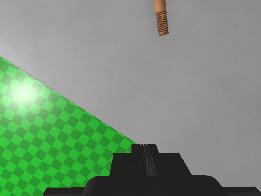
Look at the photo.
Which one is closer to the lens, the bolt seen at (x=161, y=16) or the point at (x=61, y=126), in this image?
the bolt seen at (x=161, y=16)

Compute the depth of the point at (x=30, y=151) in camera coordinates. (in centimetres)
96.9 centimetres

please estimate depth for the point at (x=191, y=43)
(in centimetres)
25.0 centimetres

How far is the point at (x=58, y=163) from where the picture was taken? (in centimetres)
97.5 centimetres

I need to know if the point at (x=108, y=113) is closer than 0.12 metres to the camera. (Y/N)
N

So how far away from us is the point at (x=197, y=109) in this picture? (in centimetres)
25.9 centimetres

